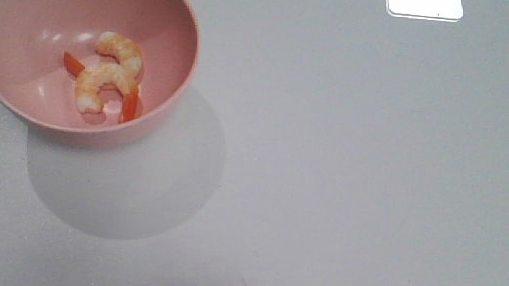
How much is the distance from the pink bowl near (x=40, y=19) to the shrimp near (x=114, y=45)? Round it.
~5 cm
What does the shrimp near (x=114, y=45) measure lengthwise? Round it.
~4 cm
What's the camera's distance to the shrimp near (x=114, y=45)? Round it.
~35 cm
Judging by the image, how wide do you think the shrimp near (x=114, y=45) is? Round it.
~2 cm
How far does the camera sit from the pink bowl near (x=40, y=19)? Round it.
~33 cm
